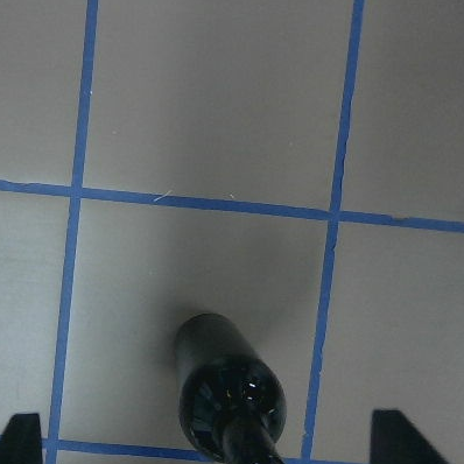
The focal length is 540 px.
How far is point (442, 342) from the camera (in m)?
0.51
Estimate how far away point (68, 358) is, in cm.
50.6
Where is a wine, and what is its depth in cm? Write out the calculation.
Location: (233, 408)
Edge pixels: (179, 414), (284, 408)
Span in the image = √((284 - 179)² + (414 - 408)²) = 105 px
Physical span ≈ 6.8 cm
Depth = focal length × physical span / span in the image = 540 × 6.8 / 105 = 35.0 cm
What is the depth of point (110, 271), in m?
0.50
